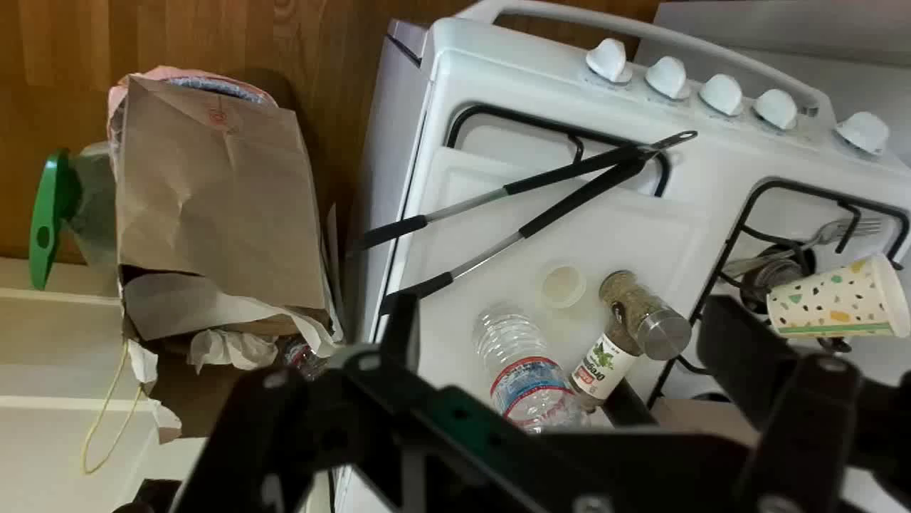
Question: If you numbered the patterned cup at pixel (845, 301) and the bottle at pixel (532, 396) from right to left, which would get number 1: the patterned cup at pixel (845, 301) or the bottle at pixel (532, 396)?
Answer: The patterned cup.

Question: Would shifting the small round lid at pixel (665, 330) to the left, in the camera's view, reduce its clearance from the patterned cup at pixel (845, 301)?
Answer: No.

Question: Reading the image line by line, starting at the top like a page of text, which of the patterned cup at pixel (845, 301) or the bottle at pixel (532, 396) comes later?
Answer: The bottle.

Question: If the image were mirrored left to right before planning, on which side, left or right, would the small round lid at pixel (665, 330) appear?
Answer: Left.

